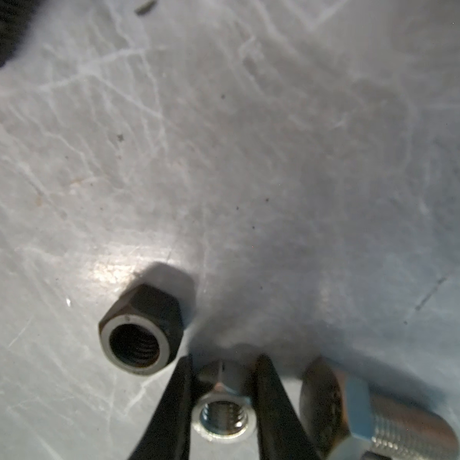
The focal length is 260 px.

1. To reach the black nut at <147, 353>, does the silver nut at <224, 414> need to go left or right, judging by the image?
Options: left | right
left
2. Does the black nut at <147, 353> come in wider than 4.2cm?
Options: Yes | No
No
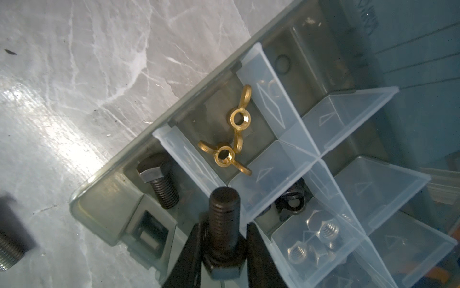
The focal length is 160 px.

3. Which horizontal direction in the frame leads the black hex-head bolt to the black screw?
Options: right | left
right
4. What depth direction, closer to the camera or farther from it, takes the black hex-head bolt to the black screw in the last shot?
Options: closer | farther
closer
